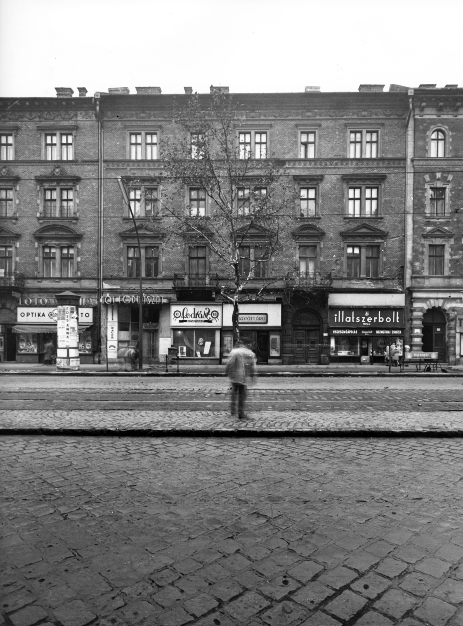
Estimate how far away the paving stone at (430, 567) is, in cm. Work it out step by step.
Opposite edges: (419, 562), (446, 572)
Actual size ≈ 21.7 cm
Apparent size = sqrt((446 - 419)^2 + (572 - 562)^2) = 29 px
Focal length ≈ 390 px
Depth = focal length * actual size / apparent size = 390 * 21.7 / 29 = 291.8 cm
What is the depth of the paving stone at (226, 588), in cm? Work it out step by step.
Opposite edges: (213, 595), (237, 582)
Actual size ≈ 19.1 cm
Apparent size = sqrt((237 - 213)^2 + (595 - 582)^2) = 27 px
Depth = focal length * actual size / apparent size = 390 * 19.1 / 27 = 275.9 cm
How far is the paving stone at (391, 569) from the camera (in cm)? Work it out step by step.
Opposite edges: (375, 571), (407, 565)
Actual size ≈ 24.3 cm
Apparent size = sqrt((407 - 375)^2 + (571 - 565)^2) = 33 px
Depth = focal length * actual size / apparent size = 390 * 24.3 / 33 = 287.2 cm
